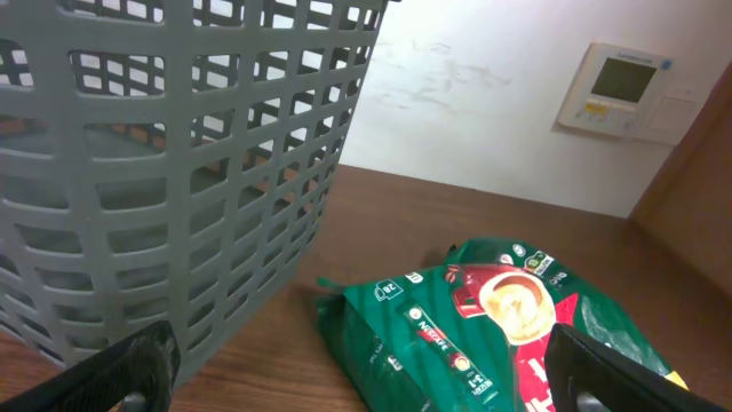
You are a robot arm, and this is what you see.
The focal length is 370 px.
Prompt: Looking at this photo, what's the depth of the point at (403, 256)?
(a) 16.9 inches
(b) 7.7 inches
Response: (a)

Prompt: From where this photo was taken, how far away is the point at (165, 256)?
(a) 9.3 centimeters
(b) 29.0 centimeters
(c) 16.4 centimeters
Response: (c)

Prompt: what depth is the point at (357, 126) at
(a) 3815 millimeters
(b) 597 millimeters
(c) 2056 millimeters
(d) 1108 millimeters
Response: (b)

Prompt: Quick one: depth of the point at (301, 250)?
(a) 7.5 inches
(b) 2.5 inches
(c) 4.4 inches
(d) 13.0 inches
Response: (d)

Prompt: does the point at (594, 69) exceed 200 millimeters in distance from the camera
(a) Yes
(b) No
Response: (a)

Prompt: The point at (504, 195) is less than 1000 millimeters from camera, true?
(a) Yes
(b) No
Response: (a)

